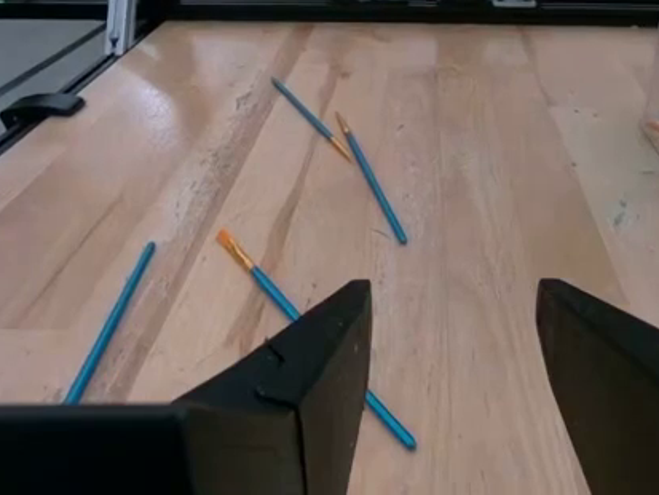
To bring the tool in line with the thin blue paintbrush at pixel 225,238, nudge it left.
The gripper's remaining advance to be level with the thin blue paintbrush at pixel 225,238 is 18.2 cm.
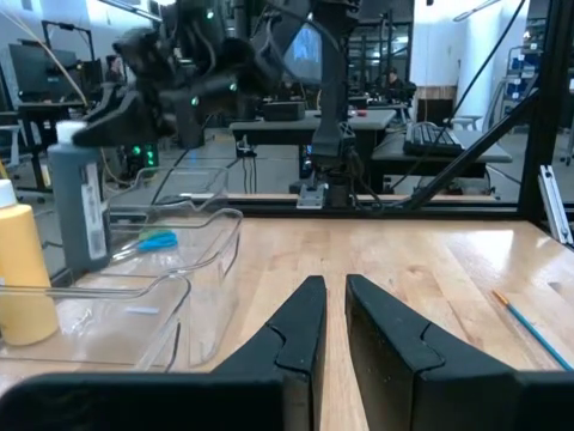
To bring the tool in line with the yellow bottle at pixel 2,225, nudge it left.
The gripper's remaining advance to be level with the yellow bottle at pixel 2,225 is 23.4 cm.
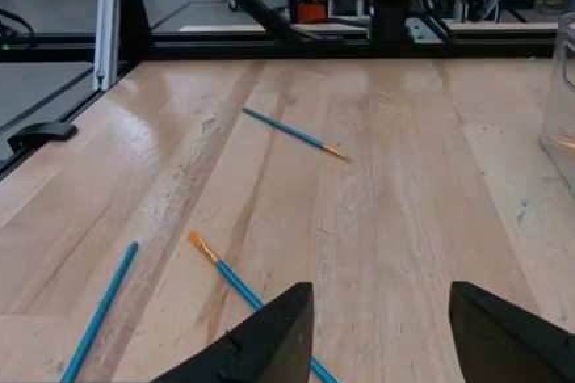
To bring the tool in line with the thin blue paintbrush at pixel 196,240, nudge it left.
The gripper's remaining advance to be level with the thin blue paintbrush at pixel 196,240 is 18.3 cm.
